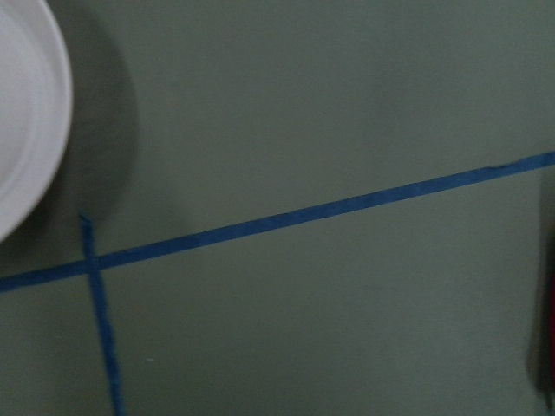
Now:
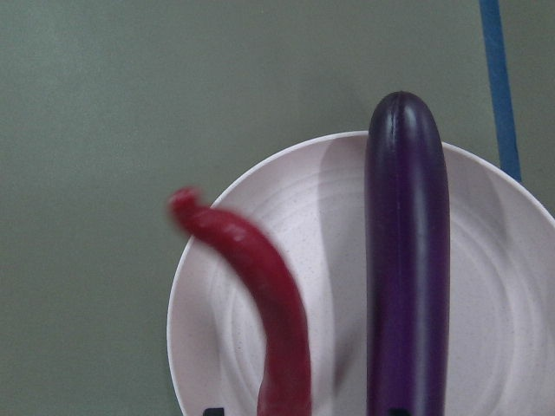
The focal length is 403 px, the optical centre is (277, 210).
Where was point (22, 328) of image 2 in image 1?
out of view
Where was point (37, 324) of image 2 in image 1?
out of view
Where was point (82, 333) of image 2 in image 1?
out of view
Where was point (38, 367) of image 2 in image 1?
out of view
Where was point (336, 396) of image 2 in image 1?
out of view
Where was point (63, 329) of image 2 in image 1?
out of view
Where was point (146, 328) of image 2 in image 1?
out of view
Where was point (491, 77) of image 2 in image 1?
out of view
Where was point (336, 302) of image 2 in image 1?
out of view
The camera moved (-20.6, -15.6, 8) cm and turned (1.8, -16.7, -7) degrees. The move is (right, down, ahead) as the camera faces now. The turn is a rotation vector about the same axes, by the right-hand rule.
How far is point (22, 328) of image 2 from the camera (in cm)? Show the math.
In image 1: out of view, so can't triangulate
Depth by eye ≈ 29.7 cm
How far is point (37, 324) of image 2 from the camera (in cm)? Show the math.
In image 1: out of view, so can't triangulate
Depth by eye ≈ 29.4 cm
